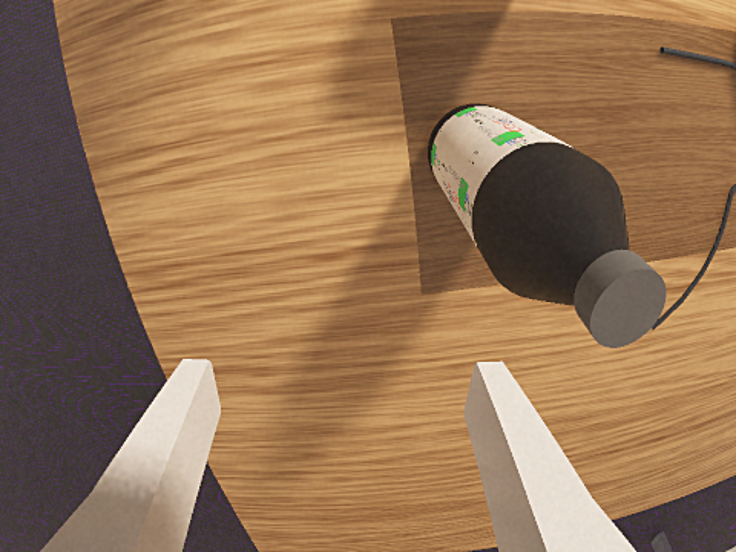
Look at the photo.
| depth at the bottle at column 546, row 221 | 15.0 cm |
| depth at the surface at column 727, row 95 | 26.9 cm |
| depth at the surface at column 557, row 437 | 45.9 cm |
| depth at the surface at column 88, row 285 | 117.4 cm |
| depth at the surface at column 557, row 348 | 39.0 cm |
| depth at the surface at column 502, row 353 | 38.8 cm |
